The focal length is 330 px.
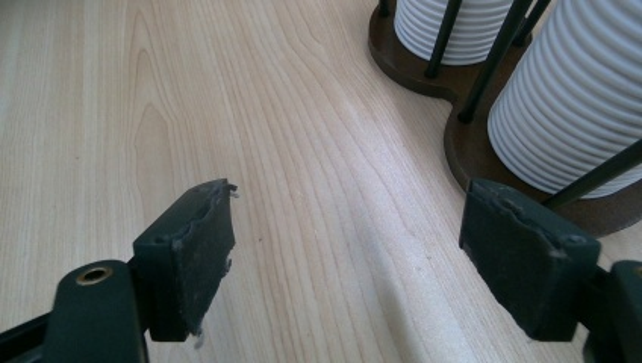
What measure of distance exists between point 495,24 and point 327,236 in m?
0.151

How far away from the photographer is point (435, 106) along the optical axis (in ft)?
0.685

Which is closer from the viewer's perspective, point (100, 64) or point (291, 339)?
point (291, 339)

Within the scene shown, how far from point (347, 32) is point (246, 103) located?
0.096 meters

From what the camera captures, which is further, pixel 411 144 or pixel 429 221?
pixel 411 144

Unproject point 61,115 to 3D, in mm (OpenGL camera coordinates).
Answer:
(-183, 46, -230)

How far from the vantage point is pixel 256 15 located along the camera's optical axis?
264 mm

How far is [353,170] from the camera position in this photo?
0.632 feet

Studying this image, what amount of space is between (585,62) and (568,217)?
0.078 metres

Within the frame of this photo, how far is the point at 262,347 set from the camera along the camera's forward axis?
0.153 metres

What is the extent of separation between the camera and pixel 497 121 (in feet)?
0.567

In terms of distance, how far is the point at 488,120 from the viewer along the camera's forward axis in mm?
185

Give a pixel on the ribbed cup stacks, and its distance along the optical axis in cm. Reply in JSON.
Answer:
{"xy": [574, 106], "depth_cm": 12.6}

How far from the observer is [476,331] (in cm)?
14.9

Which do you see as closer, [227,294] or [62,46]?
[227,294]

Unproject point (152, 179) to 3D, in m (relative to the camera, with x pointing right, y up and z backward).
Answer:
(-0.102, 0.001, -0.200)

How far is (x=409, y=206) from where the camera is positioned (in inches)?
7.06

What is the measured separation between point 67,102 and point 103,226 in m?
0.112
